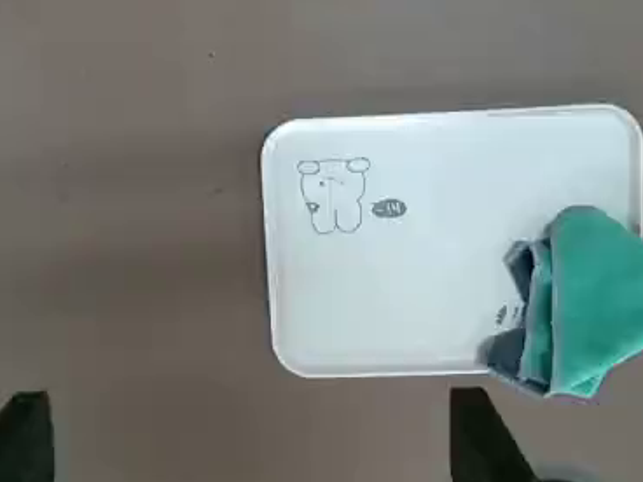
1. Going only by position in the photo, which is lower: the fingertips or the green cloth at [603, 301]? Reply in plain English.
In the photo, the fingertips appear lower than the green cloth at [603, 301].
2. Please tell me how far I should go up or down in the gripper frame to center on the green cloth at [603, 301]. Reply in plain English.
In the gripper's frame, the vertical correction needed to align with the green cloth at [603, 301] is 0.098 metres down.
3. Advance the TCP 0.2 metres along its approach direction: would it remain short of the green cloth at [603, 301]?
Yes
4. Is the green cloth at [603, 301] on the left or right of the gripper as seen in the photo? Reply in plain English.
The side of the gripper that the green cloth at [603, 301] is on is the right.
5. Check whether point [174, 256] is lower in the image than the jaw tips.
No.
